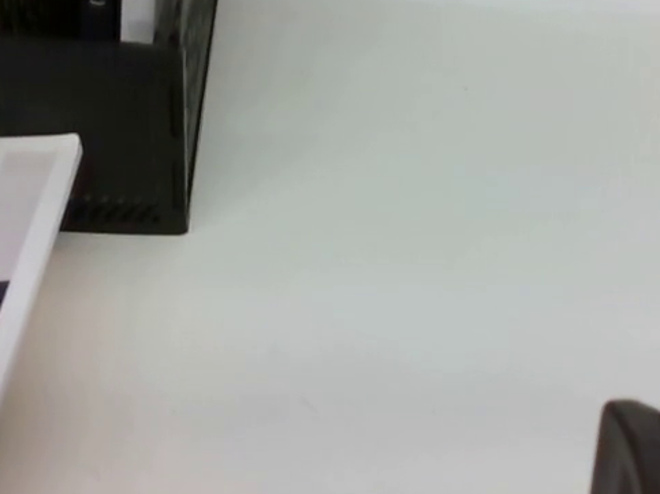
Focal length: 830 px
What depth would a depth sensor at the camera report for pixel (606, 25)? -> about 57 centimeters
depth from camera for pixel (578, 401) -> about 33 centimeters
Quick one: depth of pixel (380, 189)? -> about 41 centimeters
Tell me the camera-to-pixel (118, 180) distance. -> about 35 centimeters
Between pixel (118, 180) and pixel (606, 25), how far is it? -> about 38 centimeters
